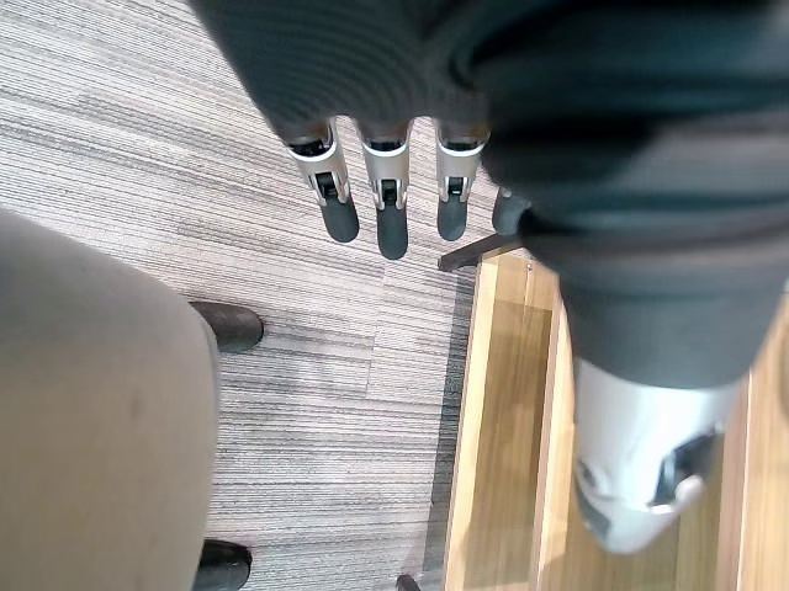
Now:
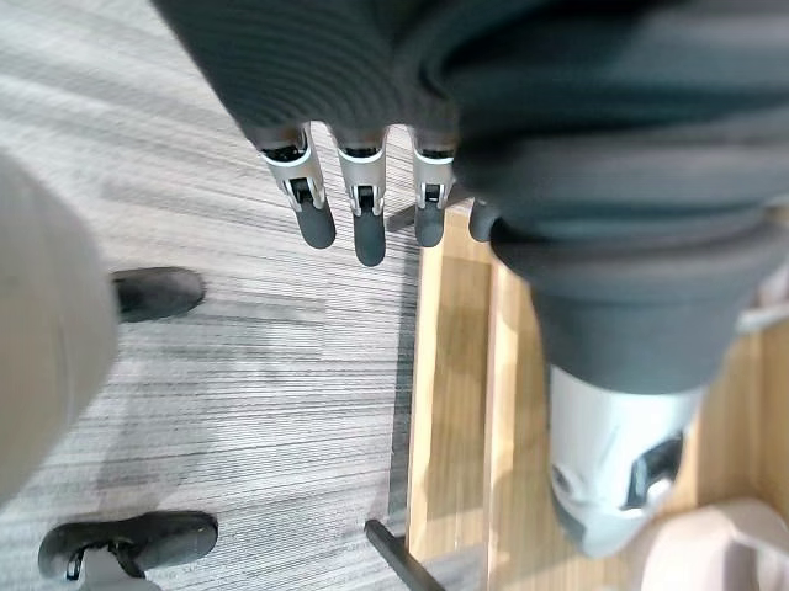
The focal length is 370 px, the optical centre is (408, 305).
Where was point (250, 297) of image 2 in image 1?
[303, 331]
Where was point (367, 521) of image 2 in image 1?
[400, 576]
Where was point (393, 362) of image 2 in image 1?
[438, 406]
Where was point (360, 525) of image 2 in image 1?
[392, 579]
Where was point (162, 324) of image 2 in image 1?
[221, 353]
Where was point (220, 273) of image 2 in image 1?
[277, 308]
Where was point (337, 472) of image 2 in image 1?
[372, 518]
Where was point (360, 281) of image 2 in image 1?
[409, 319]
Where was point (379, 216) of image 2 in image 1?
moved
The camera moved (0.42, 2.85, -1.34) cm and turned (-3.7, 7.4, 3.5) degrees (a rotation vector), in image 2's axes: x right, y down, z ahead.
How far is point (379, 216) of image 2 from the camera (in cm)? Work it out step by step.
In image 1: it moved, so can't triangulate
Depth by eye ≈ 16.2 cm
